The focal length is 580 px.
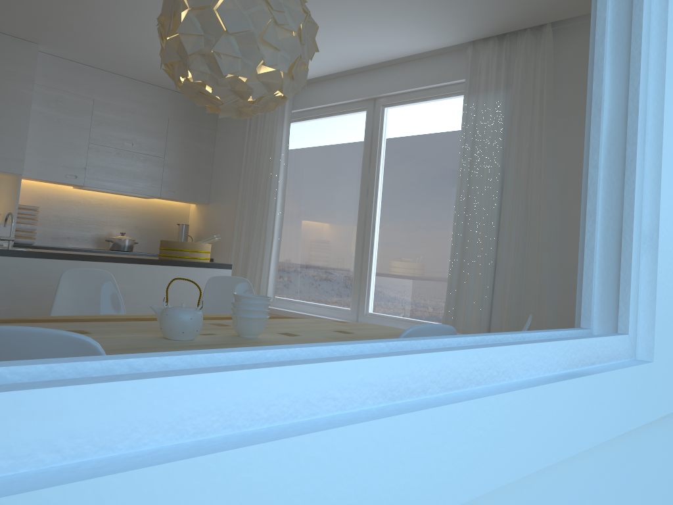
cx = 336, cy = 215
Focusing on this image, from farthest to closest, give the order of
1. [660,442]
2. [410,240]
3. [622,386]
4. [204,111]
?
[204,111] > [410,240] > [660,442] > [622,386]

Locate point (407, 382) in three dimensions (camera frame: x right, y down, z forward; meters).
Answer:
(0.04, 0.10, 0.36)

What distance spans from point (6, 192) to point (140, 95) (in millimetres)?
1592

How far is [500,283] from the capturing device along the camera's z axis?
3.86 m

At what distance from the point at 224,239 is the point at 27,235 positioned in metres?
1.88

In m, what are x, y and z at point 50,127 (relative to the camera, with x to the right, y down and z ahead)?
(-2.62, -0.81, 5.34)

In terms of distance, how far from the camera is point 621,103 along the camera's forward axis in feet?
2.22

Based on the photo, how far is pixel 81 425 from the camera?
22cm

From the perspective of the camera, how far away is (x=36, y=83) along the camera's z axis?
525 cm

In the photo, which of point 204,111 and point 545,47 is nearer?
point 545,47

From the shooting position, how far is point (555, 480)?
56 cm

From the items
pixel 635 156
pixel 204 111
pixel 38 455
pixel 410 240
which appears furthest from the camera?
pixel 204 111

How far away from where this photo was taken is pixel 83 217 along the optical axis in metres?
5.94

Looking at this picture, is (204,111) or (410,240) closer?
(410,240)

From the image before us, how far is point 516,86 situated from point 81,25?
3.34 meters

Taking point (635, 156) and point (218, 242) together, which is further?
point (218, 242)

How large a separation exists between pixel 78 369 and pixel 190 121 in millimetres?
6395

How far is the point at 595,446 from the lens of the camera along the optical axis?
24.7 inches

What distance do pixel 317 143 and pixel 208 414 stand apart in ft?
17.5

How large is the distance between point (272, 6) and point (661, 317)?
181 cm

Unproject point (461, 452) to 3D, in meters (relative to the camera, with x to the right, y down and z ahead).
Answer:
(0.08, 0.15, 0.37)

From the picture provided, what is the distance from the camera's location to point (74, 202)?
588cm

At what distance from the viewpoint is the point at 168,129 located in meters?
6.19
